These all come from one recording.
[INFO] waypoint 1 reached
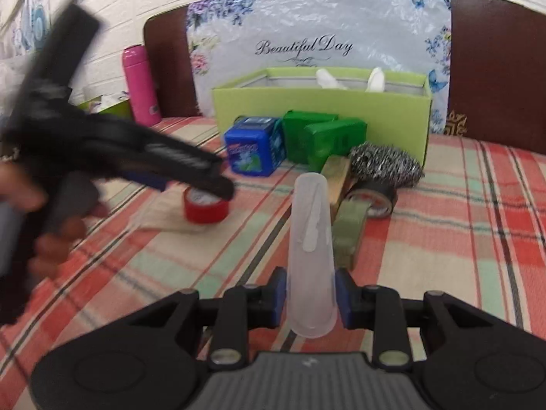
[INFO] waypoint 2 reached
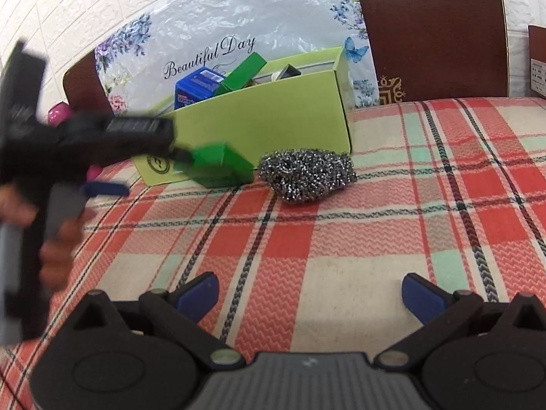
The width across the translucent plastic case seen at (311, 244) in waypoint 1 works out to 0.023 m.
